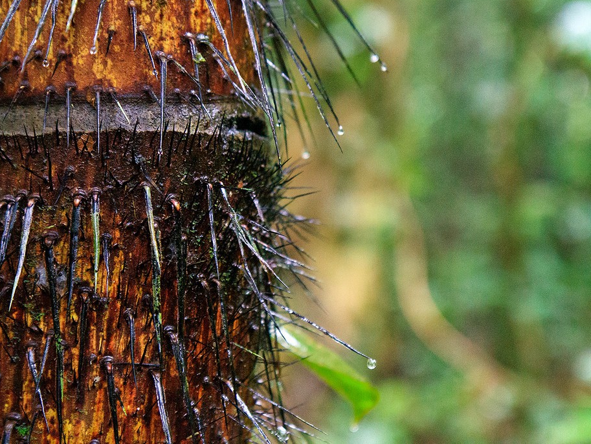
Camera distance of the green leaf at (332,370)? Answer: Looks like 0.426 m.
